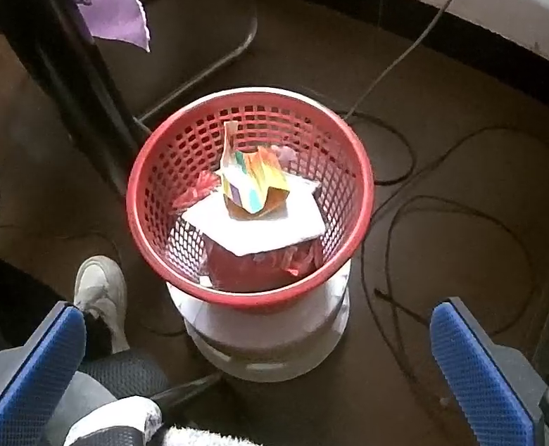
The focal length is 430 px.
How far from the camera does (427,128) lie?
903 millimetres

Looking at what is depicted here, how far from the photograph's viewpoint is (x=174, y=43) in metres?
1.046

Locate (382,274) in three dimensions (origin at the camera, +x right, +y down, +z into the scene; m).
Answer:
(0.198, 0.096, 0.780)

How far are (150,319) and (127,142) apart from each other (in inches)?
14.67

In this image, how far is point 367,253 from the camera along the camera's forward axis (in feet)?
2.615

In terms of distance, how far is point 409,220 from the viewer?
82.1 cm

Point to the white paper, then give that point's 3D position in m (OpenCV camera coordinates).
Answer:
(257, 228), at (-0.014, 0.005, 0.371)

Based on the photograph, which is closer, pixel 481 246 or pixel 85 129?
pixel 85 129

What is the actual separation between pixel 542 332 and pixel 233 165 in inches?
27.40

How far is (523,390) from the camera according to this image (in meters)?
0.075

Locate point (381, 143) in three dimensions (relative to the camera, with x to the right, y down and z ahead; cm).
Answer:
(22.7, -16.6, 89.3)

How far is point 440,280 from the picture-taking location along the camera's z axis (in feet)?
2.537

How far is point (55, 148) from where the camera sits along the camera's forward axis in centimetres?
94.3

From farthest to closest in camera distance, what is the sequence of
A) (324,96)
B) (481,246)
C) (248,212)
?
(324,96), (481,246), (248,212)

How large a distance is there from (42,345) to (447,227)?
2.705 feet

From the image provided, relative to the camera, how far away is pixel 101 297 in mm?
707

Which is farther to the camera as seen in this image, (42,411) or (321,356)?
(321,356)

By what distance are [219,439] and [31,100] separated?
1.097 m
